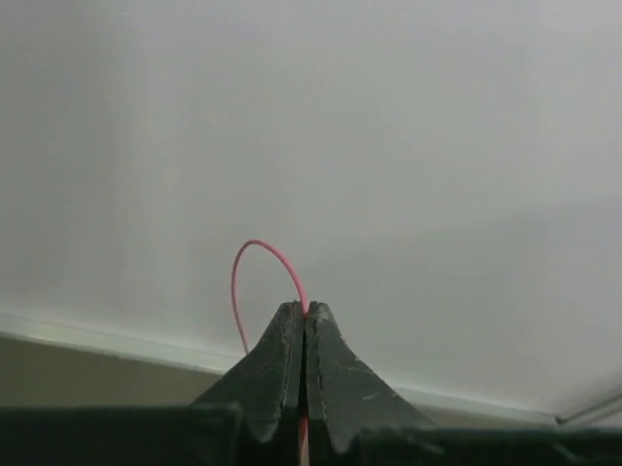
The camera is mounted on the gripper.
<question>Of the spot at pixel (59, 382) and the spot at pixel (551, 39), which has the smaller depth?</question>
<answer>The spot at pixel (551, 39)</answer>
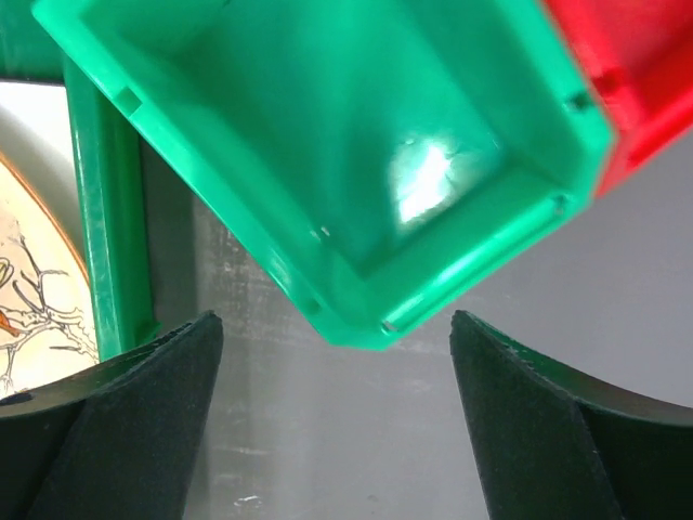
<question>Of the spot at pixel (462, 329) and the spot at pixel (571, 410), which has the smaller depth?</question>
<answer>The spot at pixel (571, 410)</answer>
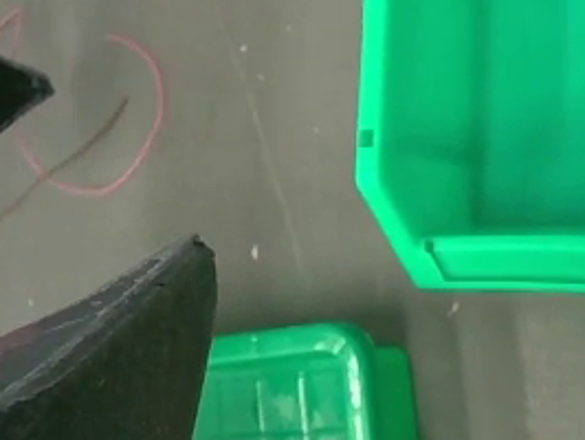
<question>Of the spot at pixel (155, 71) and the spot at pixel (407, 69), which has the smaller depth?</question>
<answer>The spot at pixel (407, 69)</answer>
